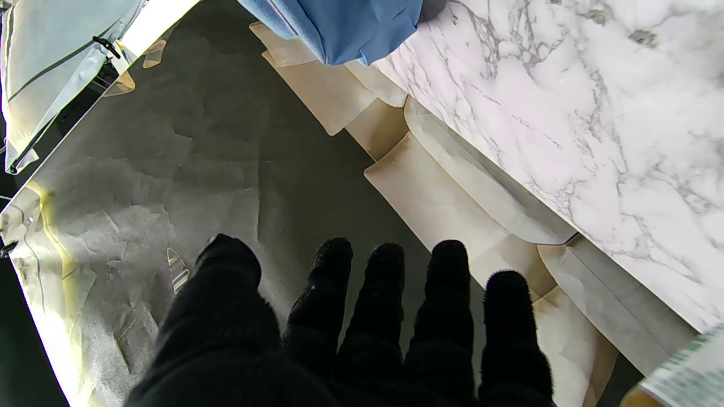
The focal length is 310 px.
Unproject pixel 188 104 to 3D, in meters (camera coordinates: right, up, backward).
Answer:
(-0.464, 0.310, -0.856)

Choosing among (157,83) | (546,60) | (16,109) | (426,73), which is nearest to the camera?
(546,60)

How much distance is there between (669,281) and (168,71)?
1163 mm

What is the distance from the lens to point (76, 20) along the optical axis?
4.628 ft

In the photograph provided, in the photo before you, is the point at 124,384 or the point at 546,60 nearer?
the point at 546,60

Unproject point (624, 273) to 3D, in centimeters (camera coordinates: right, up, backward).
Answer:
(46.7, -9.9, -53.1)

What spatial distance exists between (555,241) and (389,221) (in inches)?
12.49

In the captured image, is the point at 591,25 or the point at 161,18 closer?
the point at 591,25

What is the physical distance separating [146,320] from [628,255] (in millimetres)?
944

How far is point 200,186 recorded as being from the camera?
78.5 centimetres

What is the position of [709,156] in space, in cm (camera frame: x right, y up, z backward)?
(19.7, 3.3, -16.7)

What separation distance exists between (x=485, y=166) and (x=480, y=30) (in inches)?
16.52

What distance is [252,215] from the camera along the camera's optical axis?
730 millimetres

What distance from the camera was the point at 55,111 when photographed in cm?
128.3

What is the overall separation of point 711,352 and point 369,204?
61.5 cm

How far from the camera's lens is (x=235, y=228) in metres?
0.737

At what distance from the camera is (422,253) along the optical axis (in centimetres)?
66.0

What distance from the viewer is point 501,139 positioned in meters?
0.358

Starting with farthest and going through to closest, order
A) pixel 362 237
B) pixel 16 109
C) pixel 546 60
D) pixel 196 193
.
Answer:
pixel 16 109 → pixel 196 193 → pixel 362 237 → pixel 546 60

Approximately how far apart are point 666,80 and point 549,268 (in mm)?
486

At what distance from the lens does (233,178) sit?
761 millimetres

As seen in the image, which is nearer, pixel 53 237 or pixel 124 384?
pixel 124 384

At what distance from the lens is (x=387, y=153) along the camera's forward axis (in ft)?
2.366
